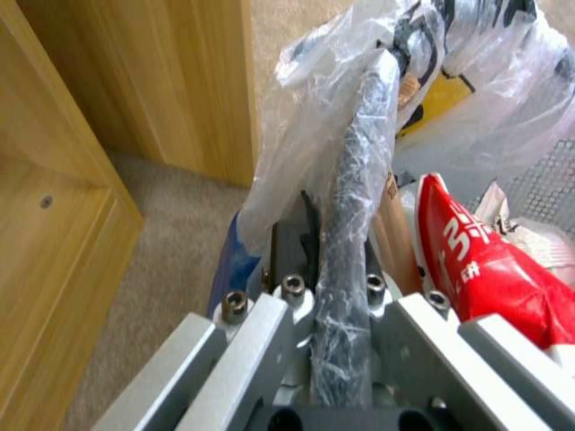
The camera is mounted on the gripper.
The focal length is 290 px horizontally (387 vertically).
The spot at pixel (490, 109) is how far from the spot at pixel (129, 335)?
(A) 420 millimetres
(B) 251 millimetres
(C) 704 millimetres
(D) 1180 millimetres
(A) 420 millimetres
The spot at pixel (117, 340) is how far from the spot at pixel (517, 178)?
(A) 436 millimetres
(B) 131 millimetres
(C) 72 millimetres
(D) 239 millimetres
(A) 436 millimetres
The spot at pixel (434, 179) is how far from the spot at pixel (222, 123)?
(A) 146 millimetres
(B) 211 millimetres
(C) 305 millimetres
(C) 305 millimetres
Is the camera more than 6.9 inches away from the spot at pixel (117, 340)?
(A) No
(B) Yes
(B) Yes
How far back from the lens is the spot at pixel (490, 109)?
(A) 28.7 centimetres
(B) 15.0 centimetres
(B) 15.0 centimetres
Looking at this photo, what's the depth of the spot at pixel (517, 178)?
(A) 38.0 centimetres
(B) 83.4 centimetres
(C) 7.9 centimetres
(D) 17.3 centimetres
(D) 17.3 centimetres
